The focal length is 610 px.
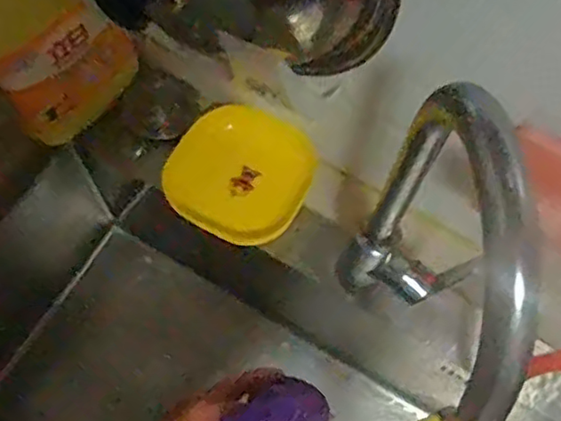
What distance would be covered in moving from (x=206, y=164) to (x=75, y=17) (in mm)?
182

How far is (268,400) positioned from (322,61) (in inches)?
10.23

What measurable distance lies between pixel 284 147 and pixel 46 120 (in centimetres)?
24.7

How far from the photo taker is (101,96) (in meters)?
0.67

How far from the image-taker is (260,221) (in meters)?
0.64

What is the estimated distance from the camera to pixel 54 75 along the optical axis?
2.002 ft

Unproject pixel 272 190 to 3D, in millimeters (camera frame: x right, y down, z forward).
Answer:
(-9, -20, 649)

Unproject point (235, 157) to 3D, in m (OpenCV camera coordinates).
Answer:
(-0.048, -0.054, 0.655)

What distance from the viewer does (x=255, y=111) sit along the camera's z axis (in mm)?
658

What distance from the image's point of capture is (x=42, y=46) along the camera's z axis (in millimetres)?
581

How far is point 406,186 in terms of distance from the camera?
1.400 feet

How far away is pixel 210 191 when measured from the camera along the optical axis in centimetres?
65.1

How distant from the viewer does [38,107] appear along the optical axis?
0.63 m

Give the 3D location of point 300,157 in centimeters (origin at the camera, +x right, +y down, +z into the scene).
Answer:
(2.0, -5.4, 64.9)

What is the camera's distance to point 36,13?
564 millimetres
